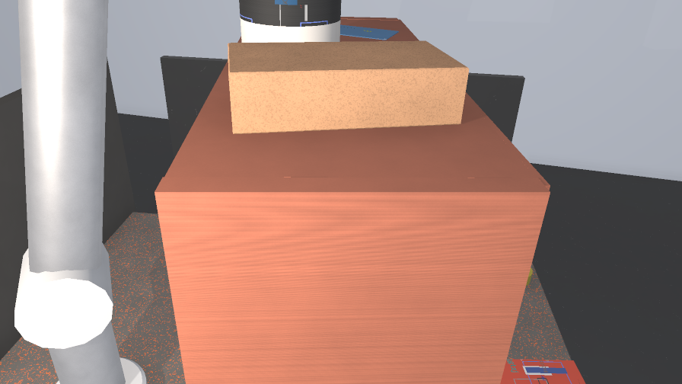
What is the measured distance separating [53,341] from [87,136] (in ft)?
0.692

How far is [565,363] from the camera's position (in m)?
0.613

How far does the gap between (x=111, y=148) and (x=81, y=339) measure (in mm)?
494

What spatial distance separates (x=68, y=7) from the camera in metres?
0.386

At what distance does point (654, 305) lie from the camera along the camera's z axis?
77.18 inches

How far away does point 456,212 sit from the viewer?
258 millimetres

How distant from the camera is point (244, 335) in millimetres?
289

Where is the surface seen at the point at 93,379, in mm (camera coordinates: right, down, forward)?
(-269, 203, 549)

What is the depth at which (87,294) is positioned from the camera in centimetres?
48.5

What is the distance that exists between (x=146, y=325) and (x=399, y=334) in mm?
557

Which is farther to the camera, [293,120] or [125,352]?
[125,352]

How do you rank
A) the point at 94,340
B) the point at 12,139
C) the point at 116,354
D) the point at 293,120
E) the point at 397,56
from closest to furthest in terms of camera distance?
the point at 293,120
the point at 397,56
the point at 94,340
the point at 116,354
the point at 12,139

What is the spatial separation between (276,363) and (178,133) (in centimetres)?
101.1

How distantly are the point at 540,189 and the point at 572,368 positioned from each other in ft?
1.462

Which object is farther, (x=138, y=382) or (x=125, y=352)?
(x=125, y=352)

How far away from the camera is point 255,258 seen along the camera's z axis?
26.4cm

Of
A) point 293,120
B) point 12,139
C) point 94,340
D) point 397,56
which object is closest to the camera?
point 293,120

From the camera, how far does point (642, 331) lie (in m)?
1.836

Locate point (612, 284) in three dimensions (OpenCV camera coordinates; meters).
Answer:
(1.111, 0.379, 2.069)

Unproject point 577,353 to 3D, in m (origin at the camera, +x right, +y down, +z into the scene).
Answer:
(0.809, 0.551, 1.730)

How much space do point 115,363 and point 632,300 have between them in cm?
200.1

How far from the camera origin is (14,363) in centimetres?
67.1
